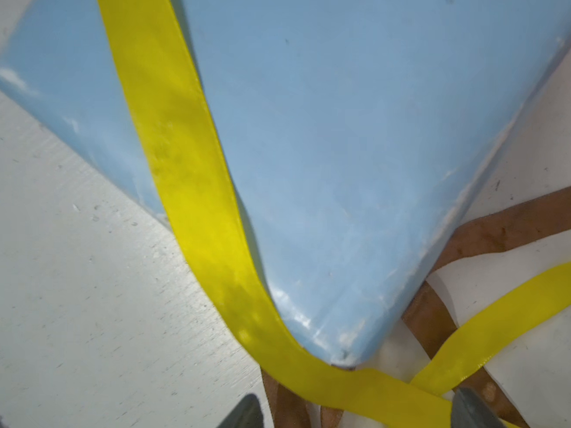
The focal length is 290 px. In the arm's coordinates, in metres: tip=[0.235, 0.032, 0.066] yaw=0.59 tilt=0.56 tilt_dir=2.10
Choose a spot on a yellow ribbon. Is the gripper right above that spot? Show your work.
Yellow ribbon: pixel (153, 63)
Where the gripper would land: (326, 348)
Gap right in the image ≈ -0.055 m
Gap up in the image ≈ 0.097 m
Image right, in the arm's axes = (cos(yaw), sin(yaw)) = (cos(0.59), sin(0.59)) = (0.831, 0.556)
Image up, in the arm's axes = (-sin(yaw), cos(yaw)) = (-0.556, 0.831)
Move = gap right × image right + gap up × image up = -0.055 × (0.831, 0.556) + 0.097 × (-0.556, 0.831) = (-0.100, 0.050) m
Target = tip + move = (0.235, 0.032) + (-0.100, 0.050) = (0.135, 0.082) m
Distance to move = √((-0.100)² + 0.050²) = 0.112 m
Lined up (within 0.02 m)? 0.112 ≥ 0.02, so no
